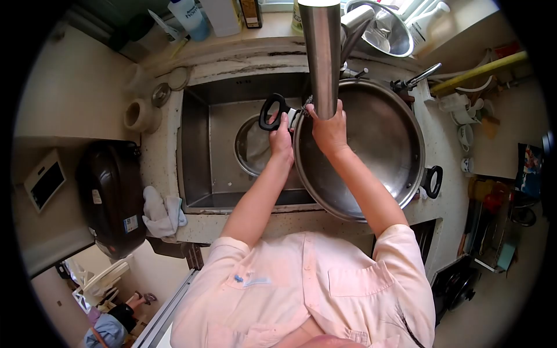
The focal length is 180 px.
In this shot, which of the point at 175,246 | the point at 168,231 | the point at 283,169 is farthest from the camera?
the point at 175,246

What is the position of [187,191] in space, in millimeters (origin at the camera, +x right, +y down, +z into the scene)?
(-304, 46, 512)

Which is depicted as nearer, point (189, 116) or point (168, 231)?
point (168, 231)

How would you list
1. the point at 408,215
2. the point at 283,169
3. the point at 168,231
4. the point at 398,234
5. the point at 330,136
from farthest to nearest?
the point at 408,215 → the point at 168,231 → the point at 283,169 → the point at 330,136 → the point at 398,234

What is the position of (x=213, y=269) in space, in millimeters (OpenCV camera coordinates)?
(-109, 147, 242)

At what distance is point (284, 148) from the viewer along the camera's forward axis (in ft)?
1.218

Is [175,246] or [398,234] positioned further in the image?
[175,246]

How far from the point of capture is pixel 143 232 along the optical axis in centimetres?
42.9

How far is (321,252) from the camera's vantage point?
33.2cm

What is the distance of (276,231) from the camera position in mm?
500

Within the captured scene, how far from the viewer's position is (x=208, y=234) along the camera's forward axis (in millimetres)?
498

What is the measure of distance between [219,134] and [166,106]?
10.38 inches

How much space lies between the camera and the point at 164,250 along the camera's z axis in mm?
650

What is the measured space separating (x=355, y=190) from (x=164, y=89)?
2.052 feet

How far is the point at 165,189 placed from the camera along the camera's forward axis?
479 mm

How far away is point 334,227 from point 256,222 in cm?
26.2

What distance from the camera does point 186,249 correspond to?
674mm

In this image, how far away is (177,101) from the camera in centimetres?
45.8

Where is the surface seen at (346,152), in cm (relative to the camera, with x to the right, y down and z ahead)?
(12.4, -4.8, 32.6)

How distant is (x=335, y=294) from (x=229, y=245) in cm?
20.7

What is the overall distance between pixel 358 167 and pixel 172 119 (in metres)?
0.539

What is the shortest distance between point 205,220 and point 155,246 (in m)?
0.445
